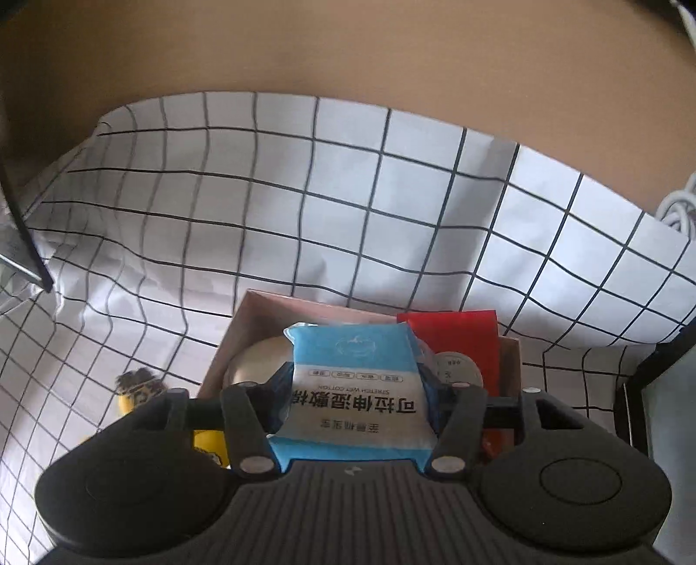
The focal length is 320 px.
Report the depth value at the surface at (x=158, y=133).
19.0 centimeters
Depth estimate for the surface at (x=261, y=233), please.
21.0 centimeters
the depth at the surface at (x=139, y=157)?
20.1 centimeters
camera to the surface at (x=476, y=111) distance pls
14.3 centimeters
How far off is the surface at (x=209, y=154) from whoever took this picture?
19.2 centimeters
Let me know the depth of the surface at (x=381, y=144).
16.5 centimeters
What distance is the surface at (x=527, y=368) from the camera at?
24.4 centimeters
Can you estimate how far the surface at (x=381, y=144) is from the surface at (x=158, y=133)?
16.8 centimeters
